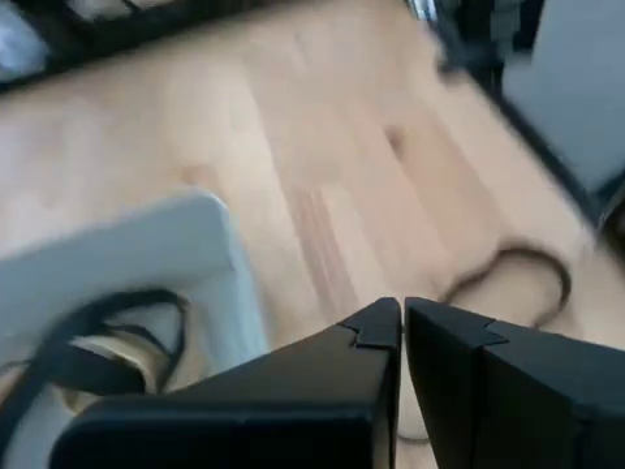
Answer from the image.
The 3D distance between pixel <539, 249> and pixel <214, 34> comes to 424 mm.
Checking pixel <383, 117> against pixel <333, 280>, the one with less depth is pixel <333, 280>.
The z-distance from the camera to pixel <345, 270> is 284 mm.
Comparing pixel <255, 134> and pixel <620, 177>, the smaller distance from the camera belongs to pixel <620, 177>.
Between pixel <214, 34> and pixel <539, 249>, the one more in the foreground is pixel <539, 249>.
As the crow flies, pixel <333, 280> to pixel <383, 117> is 159 mm.
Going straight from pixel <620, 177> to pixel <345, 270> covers 208 mm.
